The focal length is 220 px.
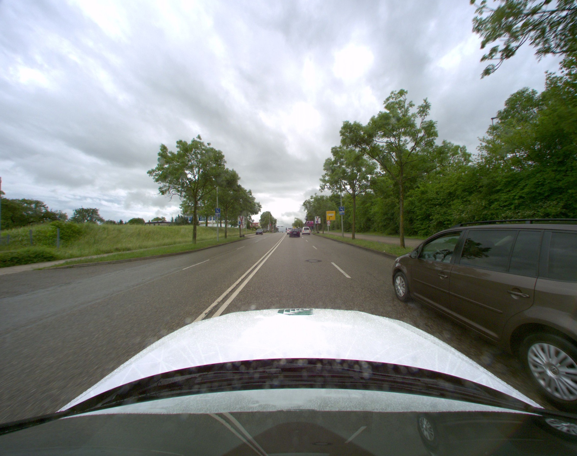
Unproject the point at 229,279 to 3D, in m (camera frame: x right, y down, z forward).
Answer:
(-1.91, 1.58, 6.49)

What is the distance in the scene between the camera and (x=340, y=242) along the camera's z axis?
20951 mm

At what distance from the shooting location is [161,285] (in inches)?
249

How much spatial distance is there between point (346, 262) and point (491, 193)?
13.5 metres

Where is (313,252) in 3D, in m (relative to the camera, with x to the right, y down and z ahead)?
(1.27, 1.55, 13.17)

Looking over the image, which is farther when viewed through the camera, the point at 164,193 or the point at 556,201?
the point at 164,193

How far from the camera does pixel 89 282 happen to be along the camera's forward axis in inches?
288

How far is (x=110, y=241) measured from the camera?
62.2ft

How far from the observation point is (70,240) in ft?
60.3

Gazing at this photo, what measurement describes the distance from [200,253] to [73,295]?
368 inches

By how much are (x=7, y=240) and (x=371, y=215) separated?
135ft

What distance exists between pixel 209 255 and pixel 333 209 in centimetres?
2873

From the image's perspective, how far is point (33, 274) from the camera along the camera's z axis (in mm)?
8435

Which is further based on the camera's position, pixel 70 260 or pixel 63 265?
pixel 70 260

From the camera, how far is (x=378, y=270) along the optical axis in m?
7.44

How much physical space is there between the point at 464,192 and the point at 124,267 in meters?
22.7

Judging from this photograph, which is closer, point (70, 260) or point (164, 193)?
point (70, 260)

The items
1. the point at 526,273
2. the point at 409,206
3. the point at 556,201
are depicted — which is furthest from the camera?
the point at 409,206

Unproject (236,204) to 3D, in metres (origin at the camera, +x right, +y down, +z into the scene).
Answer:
(-8.80, -3.50, 33.66)

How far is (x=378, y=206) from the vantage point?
3223 centimetres

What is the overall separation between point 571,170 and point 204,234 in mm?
41452

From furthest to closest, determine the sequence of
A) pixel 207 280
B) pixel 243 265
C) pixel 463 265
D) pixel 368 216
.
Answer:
1. pixel 368 216
2. pixel 243 265
3. pixel 207 280
4. pixel 463 265

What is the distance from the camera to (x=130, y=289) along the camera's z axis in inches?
240
